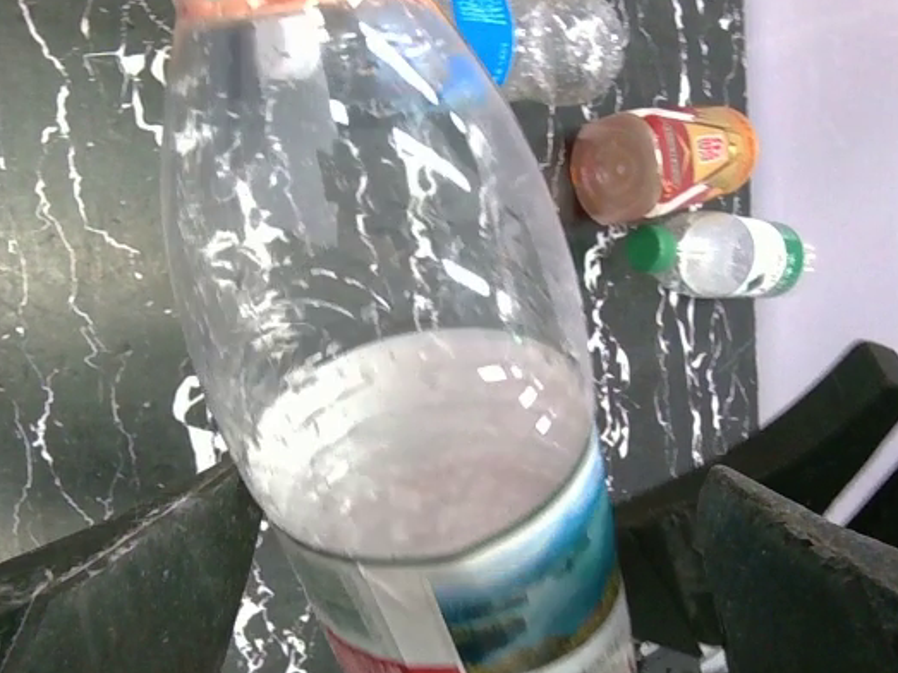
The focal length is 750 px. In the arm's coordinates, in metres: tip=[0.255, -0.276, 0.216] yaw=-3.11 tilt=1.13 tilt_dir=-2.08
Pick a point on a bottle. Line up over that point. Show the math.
Bottle: pixel (661, 158)
Going straight down, the gripper lands at: (106, 446)
Error right in the image ≈ 0.287 m
Error up in the image ≈ 0.162 m
Image right, in the arm's axes = (cos(yaw), sin(yaw)) = (cos(-3.11), sin(-3.11)) = (-1.000, -0.032)
Image up, in the arm's axes = (-sin(yaw), cos(yaw)) = (0.032, -1.000)
Move = error right * image right + error up * image up = 0.287 * (-1.000, -0.032) + 0.162 * (0.032, -1.000) = (-0.282, -0.171) m
New position = tip + move = (0.255, -0.276) + (-0.282, -0.171) = (-0.027, -0.447) m
Distance to move = sqrt((-0.282)^2 + (-0.171)^2) = 0.330 m
Lined up before the move (within 0.02 m)? 0.330 >= 0.02, so no
